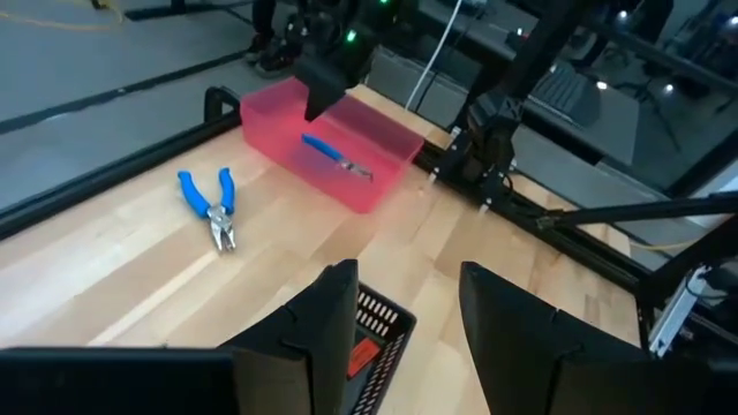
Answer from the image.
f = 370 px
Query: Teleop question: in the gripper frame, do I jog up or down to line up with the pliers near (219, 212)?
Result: down
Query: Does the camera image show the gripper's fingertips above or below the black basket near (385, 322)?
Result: Above
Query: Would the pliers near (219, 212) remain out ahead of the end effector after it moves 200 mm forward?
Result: Yes
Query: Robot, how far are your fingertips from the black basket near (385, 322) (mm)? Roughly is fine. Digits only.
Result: 327
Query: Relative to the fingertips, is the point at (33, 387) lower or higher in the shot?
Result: Lower
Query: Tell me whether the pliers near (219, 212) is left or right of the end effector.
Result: left
